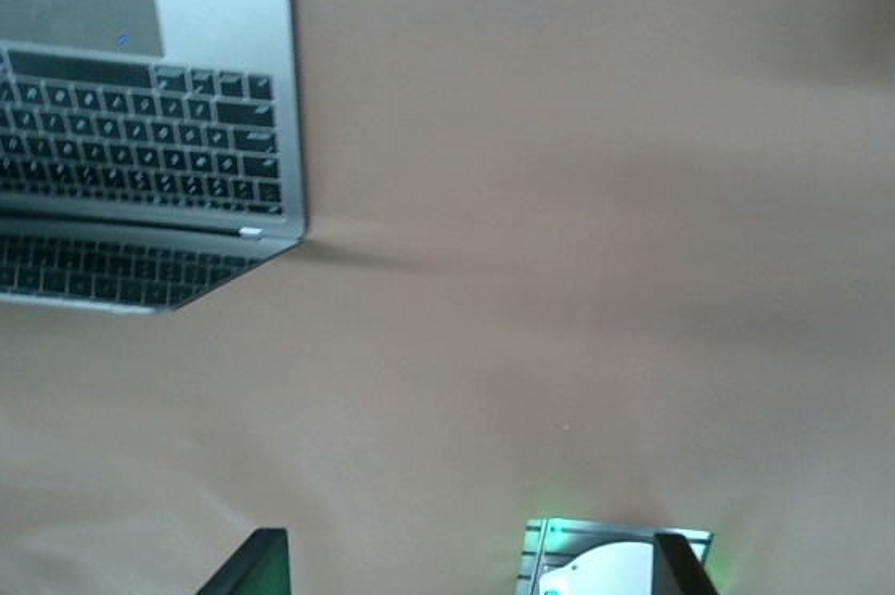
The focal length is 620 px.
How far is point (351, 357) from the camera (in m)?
0.541
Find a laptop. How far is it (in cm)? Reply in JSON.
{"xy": [151, 173], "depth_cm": 45.4}
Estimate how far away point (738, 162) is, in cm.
45.9
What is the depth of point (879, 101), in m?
0.437
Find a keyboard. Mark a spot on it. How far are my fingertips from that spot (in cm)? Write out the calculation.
Where the fingertips would meet: at (475, 546), depth: about 16.4 cm
Keyboard: at (157, 135), depth: about 44.0 cm
Forward = object depth - fingertip depth = 44.0 - 16.4 = 27.6 cm
Right of the fingertips: about -24.6 cm
Down from the fingertips: about -19.3 cm
Straight-line distance = sqrt(forward^2 + right^2 + down^2) = sqrt(27.6^2 + (-24.6)^2 + (-19.3)^2) = 41.7 cm
